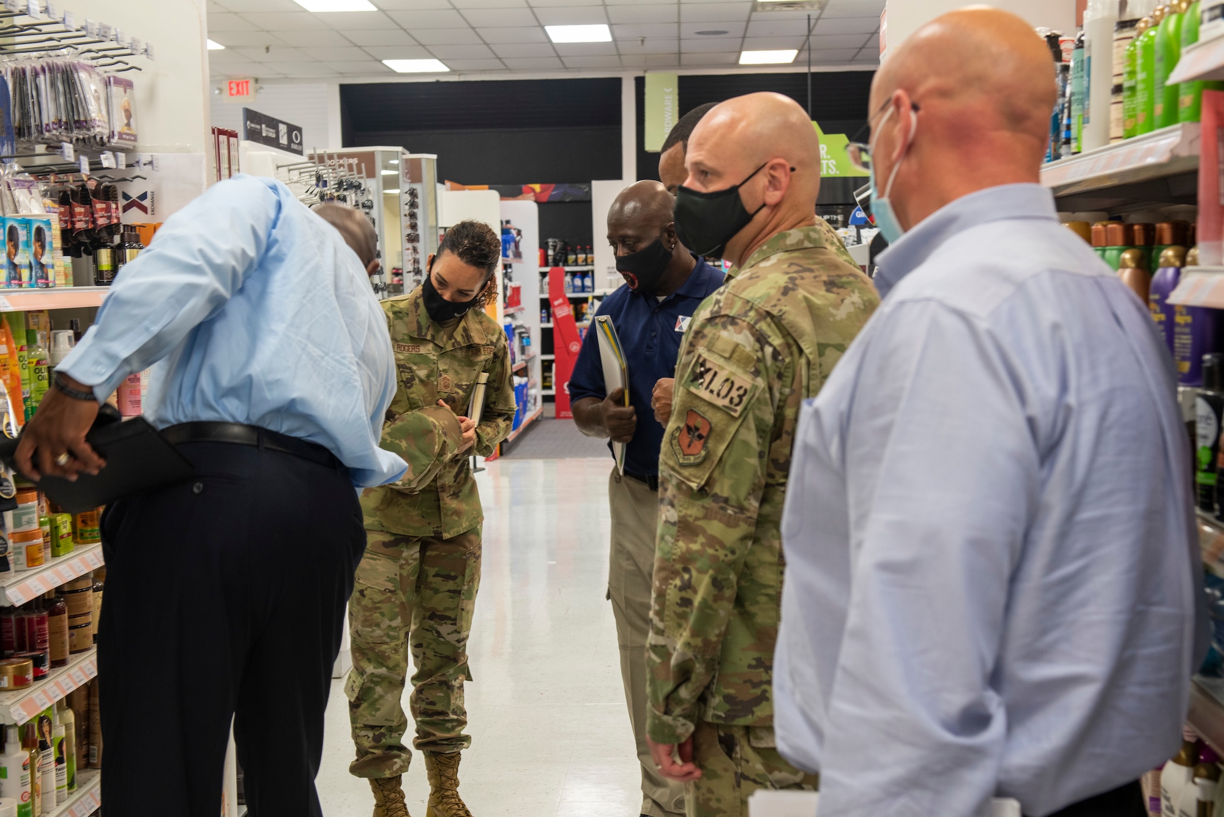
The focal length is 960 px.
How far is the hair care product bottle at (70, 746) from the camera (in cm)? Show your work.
Endpoints: (64, 698), (68, 793)
Physical size ≈ 24.3 cm
Size in pixels = √((68 − 64)² + (793 − 698)²) = 95 px
Depth = focal length × physical size / size in pixels = 960 × 24.3 / 95 = 245.6 cm
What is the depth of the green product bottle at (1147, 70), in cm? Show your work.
Endpoints: (1155, 8), (1142, 133)
Physical size ≈ 19.3 cm
Size in pixels = √((1155 − 1142)² + (133 − 8)²) = 126 px
Depth = focal length × physical size / size in pixels = 960 × 19.3 / 126 = 147.0 cm
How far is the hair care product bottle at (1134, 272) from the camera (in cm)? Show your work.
Endpoints: (1125, 249), (1145, 304)
Physical size ≈ 9.6 cm
Size in pixels = √((1145 − 1125)² + (304 − 249)²) = 59 px
Depth = focal length × physical size / size in pixels = 960 × 9.6 / 59 = 156.2 cm
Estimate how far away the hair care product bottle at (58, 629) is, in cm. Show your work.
Endpoints: (55, 590), (61, 666)
Physical size ≈ 18.9 cm
Size in pixels = √((61 − 55)² + (666 − 590)²) = 76 px
Depth = focal length × physical size / size in pixels = 960 × 18.9 / 76 = 238.7 cm
